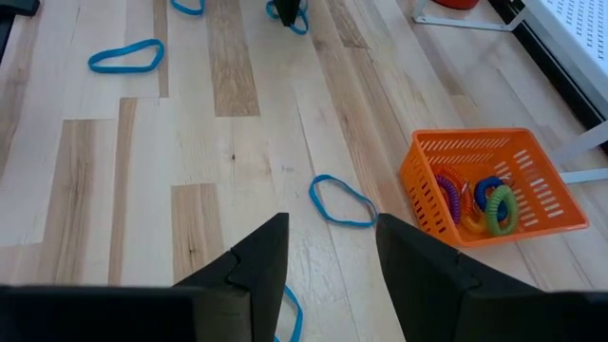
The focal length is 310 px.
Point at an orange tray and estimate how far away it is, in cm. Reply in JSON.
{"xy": [484, 152], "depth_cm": 34.1}
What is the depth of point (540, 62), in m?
0.523
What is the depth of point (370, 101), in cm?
37.9
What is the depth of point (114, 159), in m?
0.266
